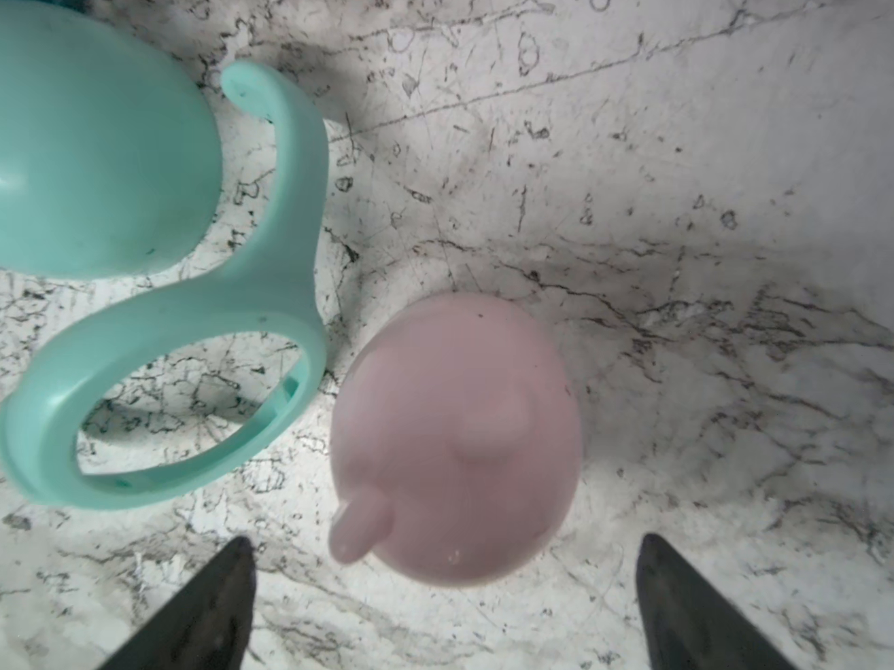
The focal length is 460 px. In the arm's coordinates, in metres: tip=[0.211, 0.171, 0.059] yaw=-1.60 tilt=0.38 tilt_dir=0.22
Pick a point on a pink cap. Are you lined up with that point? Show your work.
Pink cap: pixel (457, 441)
Spot straight below the gripper: (449, 568)
Error right in the picture ≈ 0.002 m
Error up in the picture ≈ 0.026 m
Picture right, in the arm's axes = (cos(yaw), sin(yaw)) = (cos(-1.60), sin(-1.60)) = (-0.029, -1.000)
Picture up, in the arm's axes = (-sin(yaw), cos(yaw)) = (1.000, -0.029)
Move = error right * picture right + error up * picture up = 0.002 * (-0.029, -1.000) + 0.026 * (1.000, -0.029) = (0.026, -0.003) m
Target = tip + move = (0.211, 0.171) + (0.026, -0.003) = (0.237, 0.168) m
Length of the move = sqrt(0.026^2 + (-0.003)^2) = 0.026 m
Lined up (within 0.02 m)? 0.026 >= 0.02, so no
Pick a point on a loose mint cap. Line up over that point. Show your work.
Loose mint cap: pixel (37, 138)
Spot straight below the gripper: (449, 568)
Error right in the picture ≈ -0.091 m
Error up in the picture ≈ 0.083 m
Picture right, in the arm's axes = (cos(yaw), sin(yaw)) = (cos(-1.60), sin(-1.60)) = (-0.029, -1.000)
Picture up, in the arm's axes = (-sin(yaw), cos(yaw)) = (1.000, -0.029)
Move = error right * picture right + error up * picture up = -0.091 * (-0.029, -1.000) + 0.083 * (1.000, -0.029) = (0.086, 0.089) m
Target = tip + move = (0.211, 0.171) + (0.086, 0.089) = (0.297, 0.260) m
Length of the move = sqrt(0.086^2 + 0.089^2) = 0.124 m
Lined up before the move (within 0.02 m)? 0.124 >= 0.02, so no
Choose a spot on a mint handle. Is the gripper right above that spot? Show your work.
Mint handle: pixel (205, 371)
Spot straight below the gripper: (449, 568)
Error right in the picture ≈ -0.086 m
Error up in the picture ≈ 0.025 m
Picture right, in the arm's axes = (cos(yaw), sin(yaw)) = (cos(-1.60), sin(-1.60)) = (-0.029, -1.000)
Picture up, in the arm's axes = (-sin(yaw), cos(yaw)) = (1.000, -0.029)
Move = error right * picture right + error up * picture up = -0.086 * (-0.029, -1.000) + 0.025 * (1.000, -0.029) = (0.027, 0.085) m
Target = tip + move = (0.211, 0.171) + (0.027, 0.085) = (0.238, 0.256) m
Length of the move = sqrt(0.027^2 + 0.085^2) = 0.089 m
Lined up (within 0.02 m)? 0.089 >= 0.02, so no
